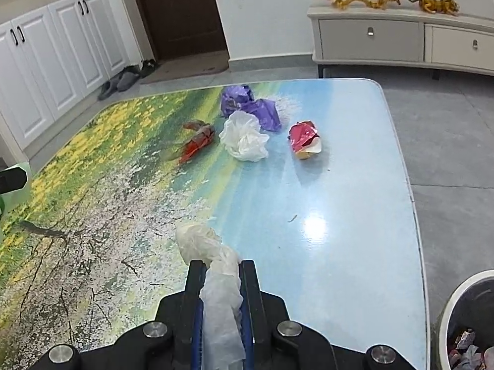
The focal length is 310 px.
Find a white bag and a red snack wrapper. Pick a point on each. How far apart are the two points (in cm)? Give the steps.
White bag: at (244, 136), depth ≈ 35.3 cm
Red snack wrapper: at (304, 136), depth ≈ 32.7 cm
Gap across the image ≈ 6.6 cm
Depth gap = 35.3 - 32.7 = 2.6 cm
Distance = sqrt(gap across the image^2 + depth gap^2) = sqrt(6.6^2 + 2.6^2) = 7.1 cm
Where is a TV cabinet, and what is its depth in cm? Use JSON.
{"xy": [437, 45], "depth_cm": 118.2}
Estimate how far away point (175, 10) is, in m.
2.389
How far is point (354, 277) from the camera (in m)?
0.213
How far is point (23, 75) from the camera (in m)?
1.626
